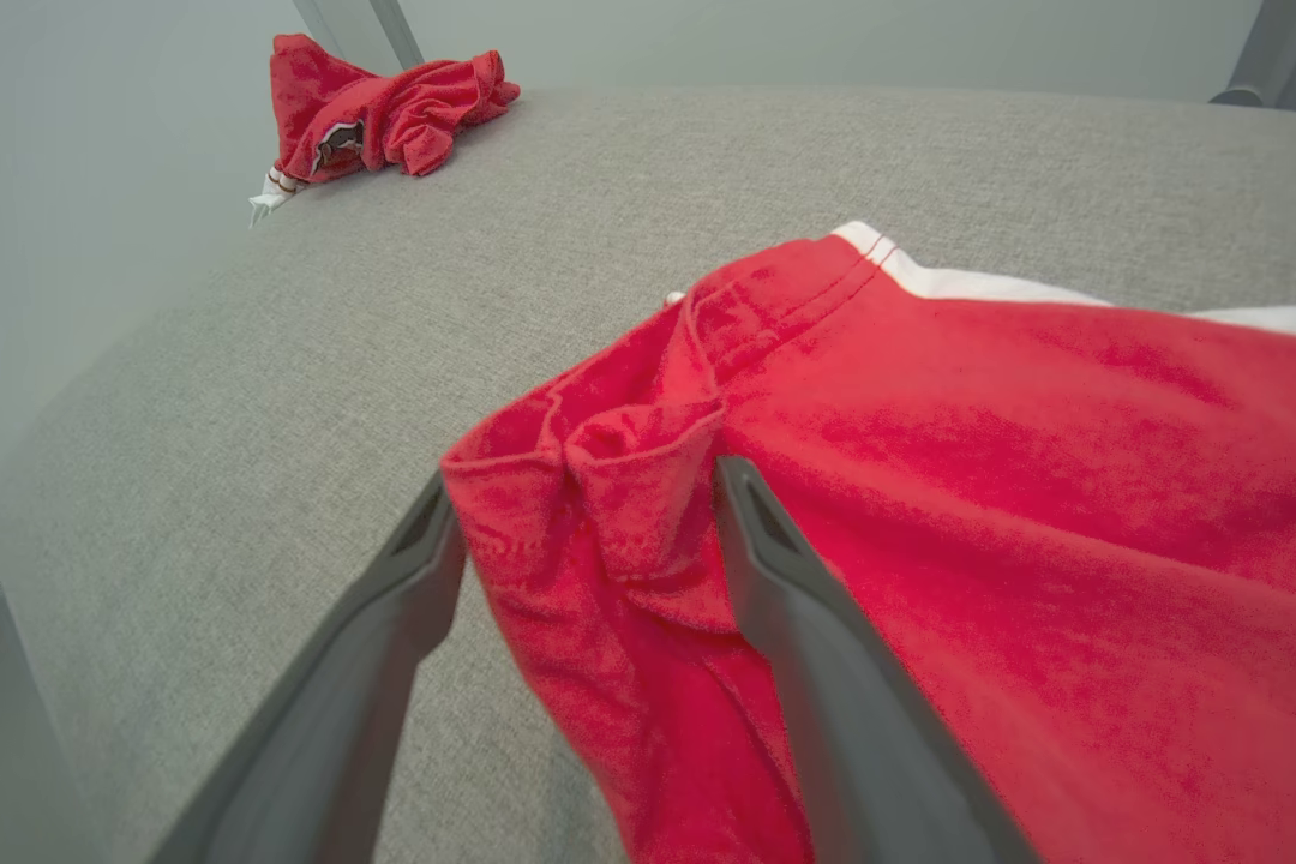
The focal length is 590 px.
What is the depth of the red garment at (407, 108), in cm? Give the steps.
True size ≈ 15.8 cm
Edges: (274, 108), (507, 108)
Size in pixels = 507 - 274 = 233 px
Depth = focal length * true size / size in pixels = 590 * 15.8 / 233 = 40.0 cm
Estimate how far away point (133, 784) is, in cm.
20.0
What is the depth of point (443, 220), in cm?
33.8
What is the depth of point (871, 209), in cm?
22.9
